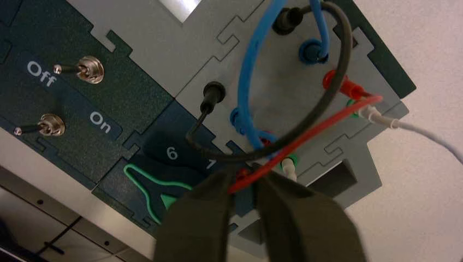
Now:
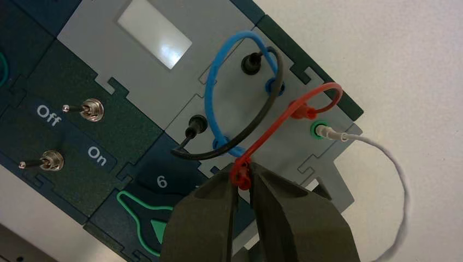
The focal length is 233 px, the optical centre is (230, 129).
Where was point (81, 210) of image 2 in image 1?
[88, 176]
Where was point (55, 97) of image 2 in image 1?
[47, 52]
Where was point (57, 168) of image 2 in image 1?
[58, 133]
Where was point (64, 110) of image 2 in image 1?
[56, 72]
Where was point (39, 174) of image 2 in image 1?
[40, 137]
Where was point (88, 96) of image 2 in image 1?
[84, 53]
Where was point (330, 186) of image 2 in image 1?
[356, 170]
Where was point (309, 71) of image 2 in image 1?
[358, 33]
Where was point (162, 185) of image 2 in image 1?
[173, 157]
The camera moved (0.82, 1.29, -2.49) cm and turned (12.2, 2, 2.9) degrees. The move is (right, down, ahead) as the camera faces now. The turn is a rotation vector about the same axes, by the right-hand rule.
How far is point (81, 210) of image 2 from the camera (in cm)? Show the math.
Same point in image 1: (88, 176)
Lens distortion: small
With the camera's turn undone = (88, 176) rotated by (-12.2, -2, -2.9) degrees = (70, 241)
Shift in y = 241 - 210 = 31 px
Pixels from centre = 241 - 129 = 112 px
Depth = (focal length * move down - pixels from centre * move ahead) / shift = (233 * 1.29 - 112 * (-2.49)) / 31 = (300.57 - (-278.88)) / 31 = 579.45 / 31 = 18.7 cm
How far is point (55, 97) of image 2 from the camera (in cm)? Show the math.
Same point in image 1: (47, 52)
Lens distortion: small
With the camera's turn undone = (47, 52) rotated by (-12.2, -2, -2.9) degrees = (39, 112)
Shift in x = 39 - 55 = -16 px
Pixels from centre = 39 - 230 = -191 px
Depth = (focal length * move right - pixels from centre * move ahead) / shift = (233 * 0.82 - (-191) * (-2.49)) / (-16) = (191.06 - 475.59) / (-16) = -284.53 / (-16) = 17.8 cm
